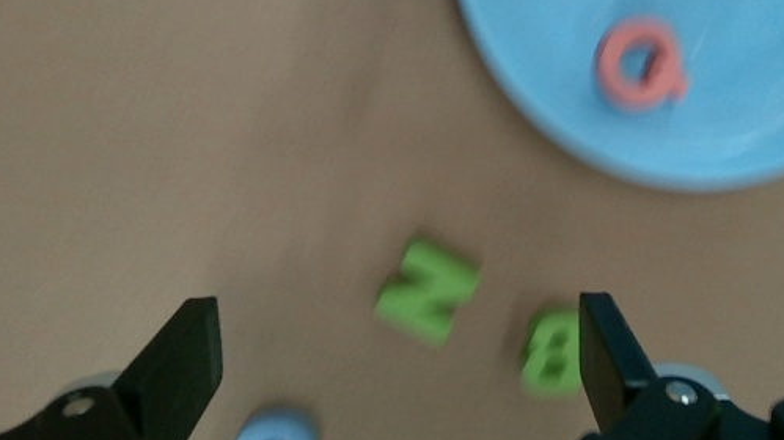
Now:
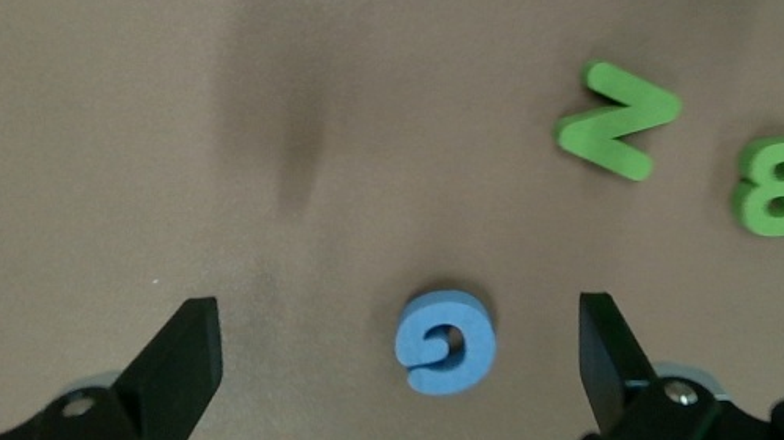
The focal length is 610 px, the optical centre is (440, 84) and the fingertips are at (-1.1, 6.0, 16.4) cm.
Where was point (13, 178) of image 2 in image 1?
out of view
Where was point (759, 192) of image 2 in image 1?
[538, 354]
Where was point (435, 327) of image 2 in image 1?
out of view
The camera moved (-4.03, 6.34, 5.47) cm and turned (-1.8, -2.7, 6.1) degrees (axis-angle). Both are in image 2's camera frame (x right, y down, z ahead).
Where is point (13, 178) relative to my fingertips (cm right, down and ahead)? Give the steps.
Same point in image 1: out of view, so can't triangulate
Estimated depth ≈ 18.2 cm
Right of the camera ≈ -12.9 cm
Down from the camera ≈ 2.8 cm
Offset = (right, down, depth) − fingertips = (-12.9, 2.8, 18.2) − (-1.1, 6.0, 16.4) = (-11.8, -3.2, 1.8) cm
Is that point where the fingertips would close? no
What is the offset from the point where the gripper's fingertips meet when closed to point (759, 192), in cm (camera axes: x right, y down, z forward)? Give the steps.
Same point in image 1: (538, 354)
Lens distortion: small
Corrected for the turn = (538, 354) rotated by (1.8, 2.7, -6.1) degrees = (593, 321)
Parallax in x = 593 − 759 = -166 px
Pixels from centre = 593 − 440 = 153 px
Depth = (focal length × move right − pixels from centre × move ahead) / parallax = (610 × (-4.03) − 153 × 5.47) / (-166) = (-2458.3 − 836.91) / (-166) = -3295.21 / (-166) = 19.9 cm
Right of the camera = (x − centre x) × depth / focal length = (759 − 440) × 19.9 / 610 = 10.4 cm
Down from the camera = (y − centre y) × depth / focal length = (192 − 84) × 19.9 / 610 = 3.5 cm
Offset = (right, down, depth) − fingertips = (10.4, 3.5, 19.9) − (-1.1, 6.0, 16.4) = (11.5, -2.5, 3.5) cm
Is that point where the fingertips would close? no
